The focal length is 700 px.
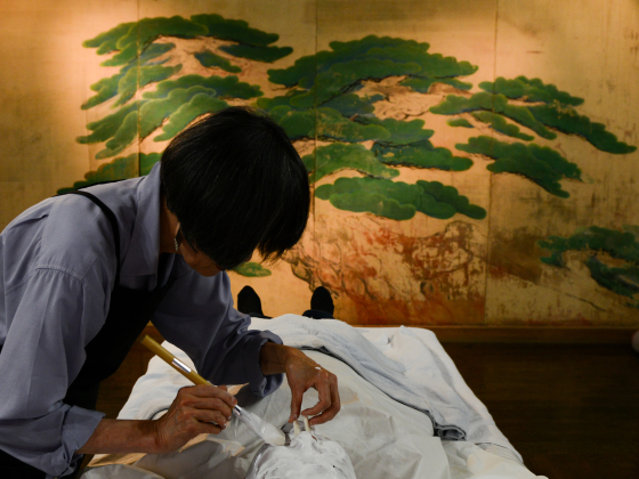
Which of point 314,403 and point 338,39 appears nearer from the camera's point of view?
point 314,403

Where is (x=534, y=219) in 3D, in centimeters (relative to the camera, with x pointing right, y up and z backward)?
(136, 13, -459)

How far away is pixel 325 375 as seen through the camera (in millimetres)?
1351

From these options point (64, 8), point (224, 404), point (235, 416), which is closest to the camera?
point (224, 404)

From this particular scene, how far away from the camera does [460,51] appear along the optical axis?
446 cm

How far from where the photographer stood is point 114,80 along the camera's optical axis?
4346 mm

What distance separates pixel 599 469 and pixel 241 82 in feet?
9.64

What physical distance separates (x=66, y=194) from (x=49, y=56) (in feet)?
12.0

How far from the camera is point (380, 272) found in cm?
457

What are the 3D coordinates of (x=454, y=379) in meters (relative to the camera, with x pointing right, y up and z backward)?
(0.40, -0.42, -2.12)

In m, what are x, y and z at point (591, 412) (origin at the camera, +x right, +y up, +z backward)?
(1.28, -0.82, -3.40)

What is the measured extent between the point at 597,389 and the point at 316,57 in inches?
98.4

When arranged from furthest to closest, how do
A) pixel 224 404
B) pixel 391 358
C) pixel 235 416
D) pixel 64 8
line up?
pixel 64 8, pixel 391 358, pixel 235 416, pixel 224 404

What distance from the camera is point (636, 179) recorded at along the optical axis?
182 inches

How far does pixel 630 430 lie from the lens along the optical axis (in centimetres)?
320

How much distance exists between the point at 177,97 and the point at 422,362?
9.16 ft

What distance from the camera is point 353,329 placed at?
2.02 m

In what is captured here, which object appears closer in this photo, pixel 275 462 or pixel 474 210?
pixel 275 462

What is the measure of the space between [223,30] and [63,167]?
1.34 m

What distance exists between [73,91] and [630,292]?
3790 millimetres

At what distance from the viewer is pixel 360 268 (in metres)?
4.56

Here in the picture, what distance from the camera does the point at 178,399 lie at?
105 centimetres

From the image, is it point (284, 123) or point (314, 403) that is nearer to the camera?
point (314, 403)
